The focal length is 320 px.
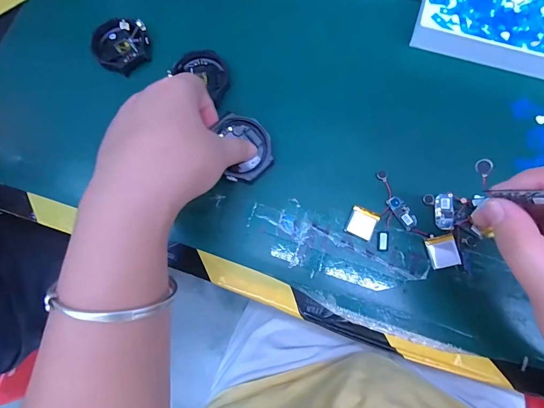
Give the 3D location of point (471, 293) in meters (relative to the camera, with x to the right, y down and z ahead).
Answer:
(0.148, 0.067, 0.241)

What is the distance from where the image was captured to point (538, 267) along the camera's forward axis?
0.15 m

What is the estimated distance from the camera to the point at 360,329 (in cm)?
23.7

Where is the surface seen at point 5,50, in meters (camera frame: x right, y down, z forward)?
(-0.259, -0.149, 0.314)

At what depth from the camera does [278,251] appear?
0.831ft

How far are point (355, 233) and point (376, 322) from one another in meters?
0.07

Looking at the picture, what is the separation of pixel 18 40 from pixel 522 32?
47.2 centimetres

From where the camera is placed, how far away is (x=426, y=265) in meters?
0.25

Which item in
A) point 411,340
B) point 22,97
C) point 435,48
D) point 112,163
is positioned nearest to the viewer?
point 112,163

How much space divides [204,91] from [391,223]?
0.577 feet

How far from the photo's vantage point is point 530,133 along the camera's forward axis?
26.9 centimetres

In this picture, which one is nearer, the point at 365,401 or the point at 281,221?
the point at 281,221

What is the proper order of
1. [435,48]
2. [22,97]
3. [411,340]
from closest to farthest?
[411,340]
[435,48]
[22,97]

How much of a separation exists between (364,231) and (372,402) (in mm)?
173

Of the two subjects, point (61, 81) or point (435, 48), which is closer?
point (435, 48)

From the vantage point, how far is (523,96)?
10.66 inches

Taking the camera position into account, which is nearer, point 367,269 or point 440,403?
point 367,269

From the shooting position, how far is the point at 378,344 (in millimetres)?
235

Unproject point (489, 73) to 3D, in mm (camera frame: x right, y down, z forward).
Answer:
(183, -110, 273)

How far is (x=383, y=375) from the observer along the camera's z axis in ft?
1.09

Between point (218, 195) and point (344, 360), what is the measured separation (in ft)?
0.75

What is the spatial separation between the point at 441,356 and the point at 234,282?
0.16m

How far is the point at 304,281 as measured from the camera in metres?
0.25
